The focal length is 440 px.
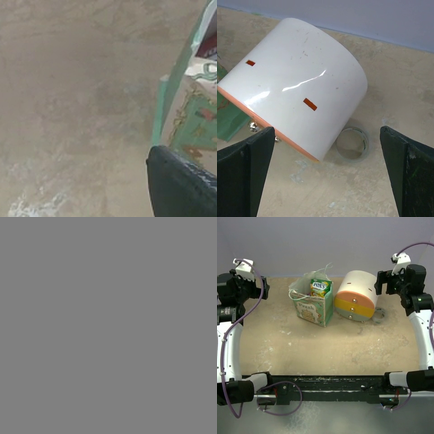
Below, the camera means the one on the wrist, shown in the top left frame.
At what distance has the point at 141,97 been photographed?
540 millimetres

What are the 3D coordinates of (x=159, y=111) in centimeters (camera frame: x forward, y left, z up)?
(51.3, -5.6, -0.3)

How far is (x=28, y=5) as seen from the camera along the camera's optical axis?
0.584m

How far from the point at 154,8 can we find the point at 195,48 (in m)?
0.322

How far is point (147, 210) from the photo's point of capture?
0.490 meters

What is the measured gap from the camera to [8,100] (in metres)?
0.531

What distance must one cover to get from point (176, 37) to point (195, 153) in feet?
0.710

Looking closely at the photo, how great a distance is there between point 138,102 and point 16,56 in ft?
0.540

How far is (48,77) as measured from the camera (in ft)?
1.787

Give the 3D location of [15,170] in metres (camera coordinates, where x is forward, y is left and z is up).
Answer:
(0.499, 0.107, -0.070)

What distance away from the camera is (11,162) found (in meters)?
0.502

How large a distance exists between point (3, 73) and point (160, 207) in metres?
0.435

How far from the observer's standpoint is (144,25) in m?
0.579

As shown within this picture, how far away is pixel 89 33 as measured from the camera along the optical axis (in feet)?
1.874

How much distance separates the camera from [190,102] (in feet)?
1.042

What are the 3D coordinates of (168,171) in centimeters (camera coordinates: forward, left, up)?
(13.2, -1.7, -1.8)

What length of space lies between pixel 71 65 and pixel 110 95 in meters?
0.063
